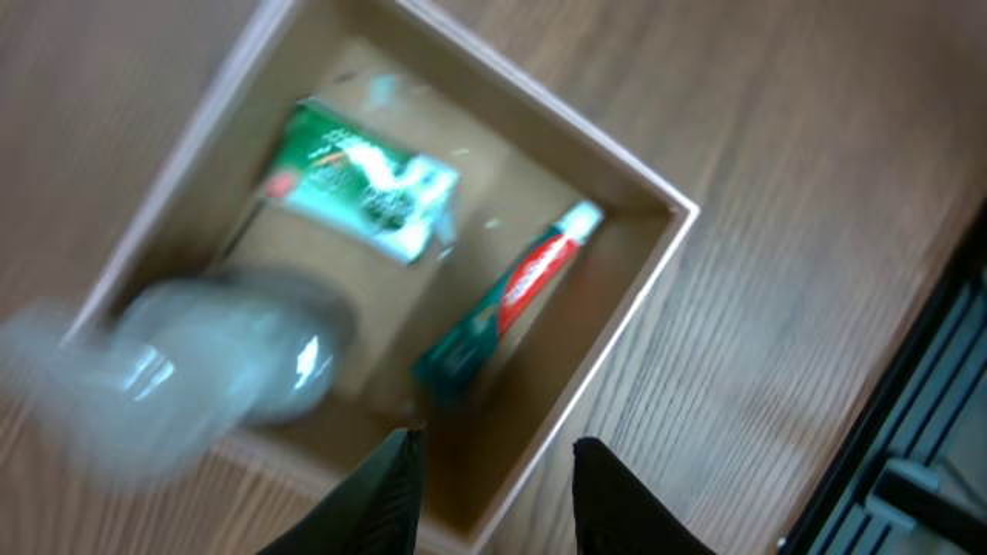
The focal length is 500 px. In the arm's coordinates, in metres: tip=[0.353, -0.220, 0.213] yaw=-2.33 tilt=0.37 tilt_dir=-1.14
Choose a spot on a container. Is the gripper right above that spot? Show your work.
Container: at (381, 56)
Where the gripper would land: (443, 293)
Error right in the image ~ -0.036 m
Error up in the image ~ 0.135 m
Image right, in the arm's axes = (cos(yaw), sin(yaw)) = (cos(-2.33), sin(-2.33)) = (-0.688, -0.725)
Image up, in the arm's axes = (-sin(yaw), cos(yaw)) = (0.725, -0.688)
Move = error right * image right + error up * image up = -0.036 * (-0.688, -0.725) + 0.135 * (0.725, -0.688) = (0.123, -0.067) m
New position = tip + move = (0.353, -0.220) + (0.123, -0.067) = (0.476, -0.287) m
Length of the move = sqrt(0.123**2 + (-0.067)**2) = 0.140 m
Lined up (within 0.02 m)? 0.140 >= 0.02, so no
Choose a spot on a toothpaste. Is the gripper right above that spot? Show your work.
Toothpaste: at (451, 363)
Where the gripper would land: (443, 293)
Error right in the image ~ 0.004 m
Error up in the image ~ -0.042 m
Image right, in the arm's axes = (cos(yaw), sin(yaw)) = (cos(-2.33), sin(-2.33)) = (-0.688, -0.725)
Image up, in the arm's axes = (-sin(yaw), cos(yaw)) = (0.725, -0.688)
Move = error right * image right + error up * image up = 0.004 * (-0.688, -0.725) + (-0.042) * (0.725, -0.688) = (-0.033, 0.026) m
New position = tip + move = (0.353, -0.220) + (-0.033, 0.026) = (0.320, -0.194) m
Length of the move = sqrt((-0.033)**2 + 0.026**2) = 0.042 m
Lined up (within 0.02 m)? 0.042 >= 0.02, so no
